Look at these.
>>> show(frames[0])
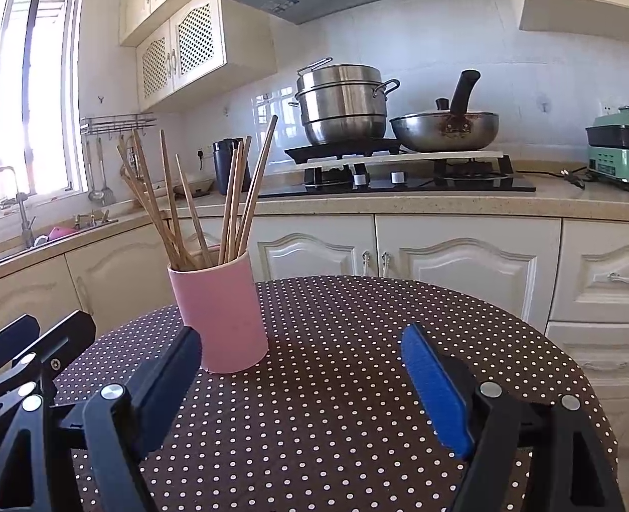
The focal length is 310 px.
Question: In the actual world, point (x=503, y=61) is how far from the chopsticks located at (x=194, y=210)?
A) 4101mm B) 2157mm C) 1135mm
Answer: C

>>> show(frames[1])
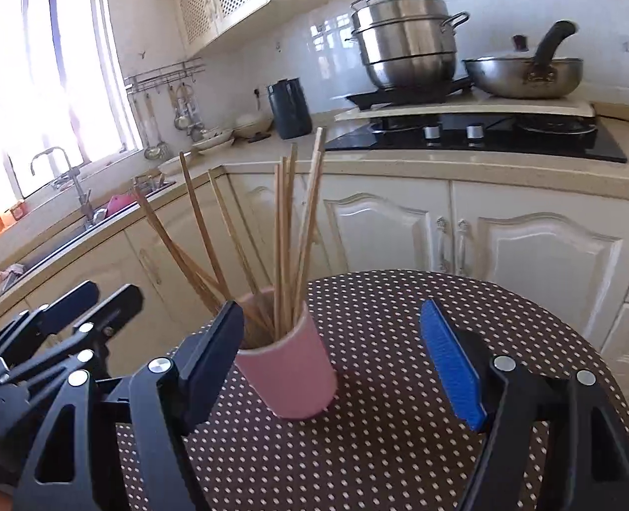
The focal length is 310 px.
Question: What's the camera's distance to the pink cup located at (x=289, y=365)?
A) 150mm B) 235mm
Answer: B

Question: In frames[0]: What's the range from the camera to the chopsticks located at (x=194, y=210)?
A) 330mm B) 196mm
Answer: A

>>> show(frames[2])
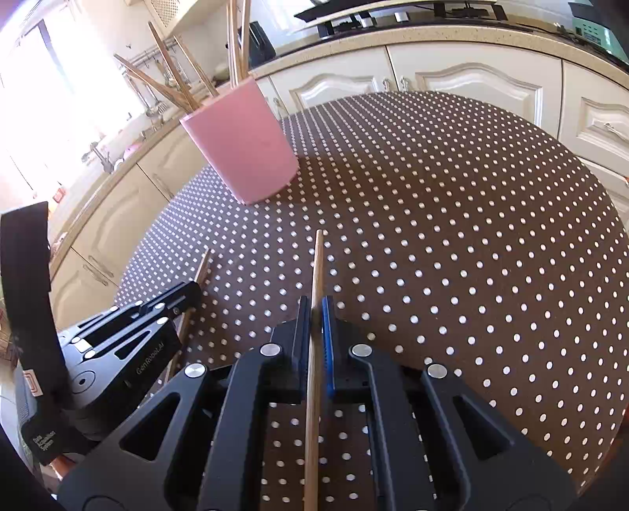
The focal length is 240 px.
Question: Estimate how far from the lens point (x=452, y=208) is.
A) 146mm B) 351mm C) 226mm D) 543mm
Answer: A

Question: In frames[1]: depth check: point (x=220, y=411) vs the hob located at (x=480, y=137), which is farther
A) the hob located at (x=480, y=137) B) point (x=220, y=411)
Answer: A

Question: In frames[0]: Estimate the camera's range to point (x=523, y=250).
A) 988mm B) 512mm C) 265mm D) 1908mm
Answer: B

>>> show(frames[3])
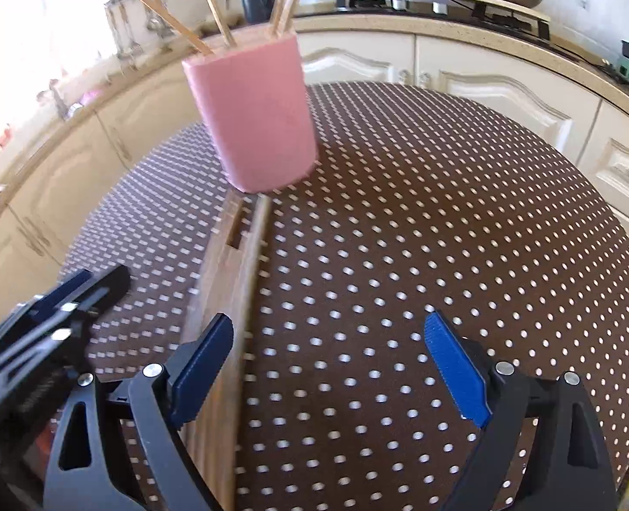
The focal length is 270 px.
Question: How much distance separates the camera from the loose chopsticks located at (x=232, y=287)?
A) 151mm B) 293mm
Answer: A

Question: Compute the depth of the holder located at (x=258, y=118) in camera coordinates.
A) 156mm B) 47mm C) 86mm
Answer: A

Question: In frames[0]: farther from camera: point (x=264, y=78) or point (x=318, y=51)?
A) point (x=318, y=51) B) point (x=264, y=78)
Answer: B

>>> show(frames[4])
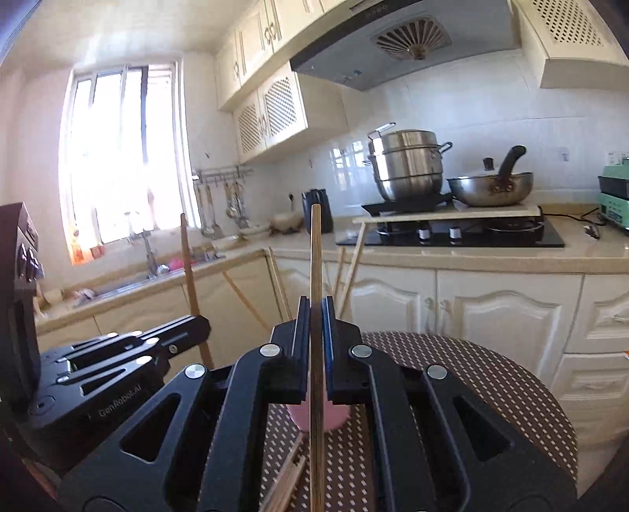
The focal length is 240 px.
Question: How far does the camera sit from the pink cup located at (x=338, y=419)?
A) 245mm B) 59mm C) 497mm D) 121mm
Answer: A

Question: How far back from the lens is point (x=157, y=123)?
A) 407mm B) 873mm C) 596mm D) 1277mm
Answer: D

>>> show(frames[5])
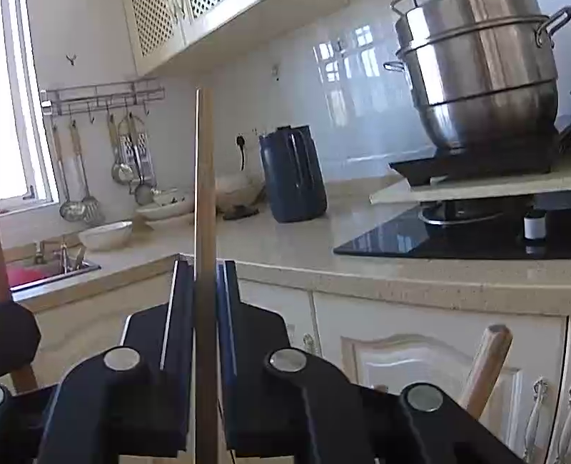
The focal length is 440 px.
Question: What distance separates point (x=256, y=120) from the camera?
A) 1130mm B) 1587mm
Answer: B

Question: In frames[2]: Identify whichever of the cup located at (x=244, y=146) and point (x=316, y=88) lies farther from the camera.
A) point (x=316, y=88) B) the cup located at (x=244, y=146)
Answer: A

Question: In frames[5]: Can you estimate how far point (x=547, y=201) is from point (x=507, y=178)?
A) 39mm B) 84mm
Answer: B

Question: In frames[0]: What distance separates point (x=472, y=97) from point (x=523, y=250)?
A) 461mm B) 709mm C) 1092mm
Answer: B

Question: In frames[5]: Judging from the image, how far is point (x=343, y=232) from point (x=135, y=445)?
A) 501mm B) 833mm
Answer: B

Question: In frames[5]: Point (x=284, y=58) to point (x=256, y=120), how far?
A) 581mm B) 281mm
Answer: B

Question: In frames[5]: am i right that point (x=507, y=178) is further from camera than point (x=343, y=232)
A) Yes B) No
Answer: B

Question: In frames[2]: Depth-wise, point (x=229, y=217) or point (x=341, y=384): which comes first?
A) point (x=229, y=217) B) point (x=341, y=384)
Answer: B

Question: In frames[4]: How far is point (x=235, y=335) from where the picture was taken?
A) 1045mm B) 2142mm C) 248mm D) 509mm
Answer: A

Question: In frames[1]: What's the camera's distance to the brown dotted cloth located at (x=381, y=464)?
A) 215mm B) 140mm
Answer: A

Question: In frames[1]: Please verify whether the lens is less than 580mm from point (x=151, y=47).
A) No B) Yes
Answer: A

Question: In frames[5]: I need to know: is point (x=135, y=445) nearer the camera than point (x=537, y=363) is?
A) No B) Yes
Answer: B

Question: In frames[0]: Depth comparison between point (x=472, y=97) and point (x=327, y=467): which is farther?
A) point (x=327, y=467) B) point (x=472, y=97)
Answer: B

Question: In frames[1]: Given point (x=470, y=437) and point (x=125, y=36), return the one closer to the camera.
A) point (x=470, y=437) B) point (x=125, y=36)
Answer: A

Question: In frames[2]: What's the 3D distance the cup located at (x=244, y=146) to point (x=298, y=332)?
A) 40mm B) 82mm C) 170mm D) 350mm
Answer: C

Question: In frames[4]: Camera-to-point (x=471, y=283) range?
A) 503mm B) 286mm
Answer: A

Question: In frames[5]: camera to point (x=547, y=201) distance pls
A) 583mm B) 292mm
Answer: A

